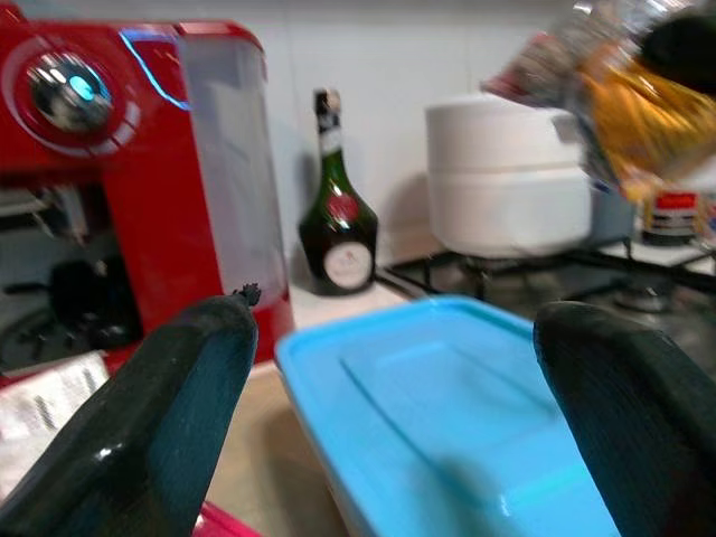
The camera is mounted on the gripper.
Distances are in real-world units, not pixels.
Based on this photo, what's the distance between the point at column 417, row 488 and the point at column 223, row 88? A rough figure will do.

325 mm

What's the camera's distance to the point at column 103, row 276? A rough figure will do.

462 mm

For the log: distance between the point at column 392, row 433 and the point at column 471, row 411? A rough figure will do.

33 mm

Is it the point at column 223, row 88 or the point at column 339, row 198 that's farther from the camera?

The point at column 339, row 198

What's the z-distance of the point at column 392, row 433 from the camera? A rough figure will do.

173 mm

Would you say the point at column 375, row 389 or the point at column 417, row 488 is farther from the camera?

The point at column 375, row 389

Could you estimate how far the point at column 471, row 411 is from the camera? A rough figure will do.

180 mm

